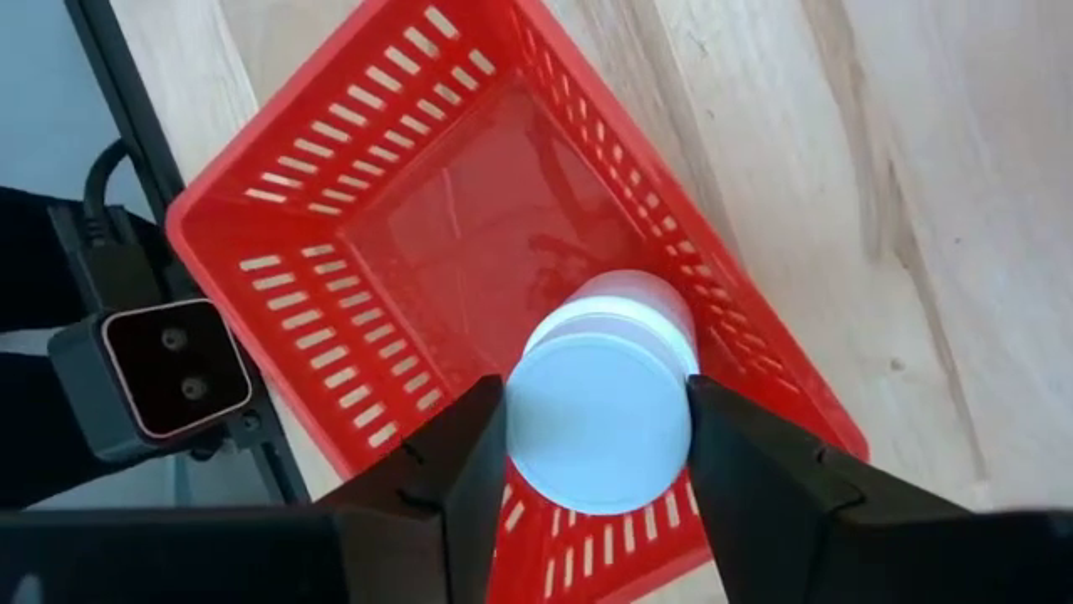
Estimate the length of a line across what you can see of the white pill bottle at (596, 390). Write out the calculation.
Actual size ≈ 3.3 cm
Edge pixels: (508, 378), (687, 403)
Size in the image = √((687 − 508)² + (403 − 378)²) = 181 px
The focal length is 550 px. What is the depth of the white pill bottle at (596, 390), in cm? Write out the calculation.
Depth = focal length × actual size ÷ size in the image = 550 × 3.3 ÷ 181 = 10.0 cm
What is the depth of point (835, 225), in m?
0.162
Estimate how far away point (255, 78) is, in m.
0.196
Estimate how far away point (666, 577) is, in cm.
13.4
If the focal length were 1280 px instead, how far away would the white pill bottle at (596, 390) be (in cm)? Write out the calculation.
Depth = focal length × actual size ÷ size in the image = 1280 × 3.3 ÷ 181 = 23.3 cm
